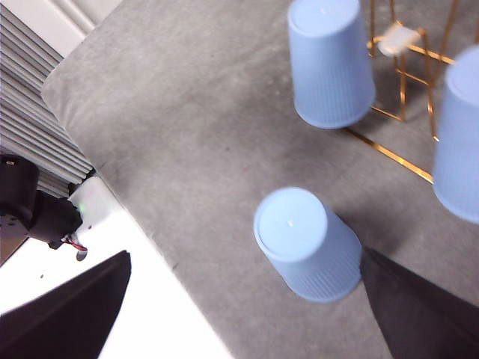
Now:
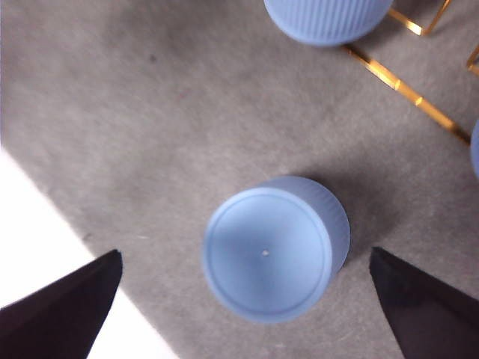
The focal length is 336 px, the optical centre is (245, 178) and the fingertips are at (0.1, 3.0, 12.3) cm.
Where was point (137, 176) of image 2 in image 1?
[213, 222]
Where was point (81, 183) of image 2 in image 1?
[175, 229]
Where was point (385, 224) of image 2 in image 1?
[389, 247]
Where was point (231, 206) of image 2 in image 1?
[270, 202]
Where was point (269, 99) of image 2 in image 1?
[302, 168]
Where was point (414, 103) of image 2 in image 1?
[401, 164]
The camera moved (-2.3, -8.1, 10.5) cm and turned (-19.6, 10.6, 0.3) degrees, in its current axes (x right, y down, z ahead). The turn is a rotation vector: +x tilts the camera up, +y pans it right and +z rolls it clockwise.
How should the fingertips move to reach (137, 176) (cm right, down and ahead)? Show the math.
In image 1: (213, 222)
Lens distortion: small
Corrected for the turn = (213, 222) rotated by (19.6, -10.6, -0.3) degrees = (147, 105)
Parallax in y = 105 − 176 = -71 px
Pixels from centre = 105 − 178 = -73 px
Depth = (focal length × move down − pixels from centre × move ahead) ÷ parallax = (336 × (-8.1) − (-73) × 10.5) ÷ (-71) = (-2721.6 − (-766.5)) ÷ (-71) = -1955.1 ÷ (-71) = 27.5 cm
Right of the camera = (x − centre x) × depth ÷ focal length = (137 − 245) × 27.5 ÷ 336 = -8.8 cm
Down from the camera = (y − centre y) × depth ÷ focal length = (176 − 178) × 27.5 ÷ 336 = -0.2 cm
From the fingertips = (right, down, depth) − fingertips = (-8.8, -0.2, 27.5) − (0.1, 3.0, 12.3) = (-8.9, -3.2, 15.2) cm
If I closed now, would that point be between the fingertips? no
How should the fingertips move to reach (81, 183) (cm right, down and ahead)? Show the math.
In image 1: (175, 229)
Lens distortion: small
Corrected for the turn = (175, 229) rotated by (19.6, -10.6, -0.3) degrees = (105, 113)
Parallax in y = 113 − 183 = -70 px
Pixels from centre = 113 − 178 = -65 px
Depth = (focal length × move down − pixels from centre × move ahead) ÷ parallax = (336 × (-8.1) − (-65) × 10.5) ÷ (-70) = (-2721.6 − (-682.5)) ÷ (-70) = -2039.1 ÷ (-70) = 29.1 cm
Right of the camera = (x − centre x) × depth ÷ focal length = (81 − 245) × 29.1 ÷ 336 = -14.2 cm
Down from the camera = (y − centre y) × depth ÷ focal length = (183 − 178) × 29.1 ÷ 336 = 0.4 cm
From the fingertips = (right, down, depth) − fingertips = (-14.2, 0.4, 29.1) − (0.1, 3.0, 12.3) = (-14.3, -2.6, 16.8) cm
If I closed now, would that point be between the fingertips? no
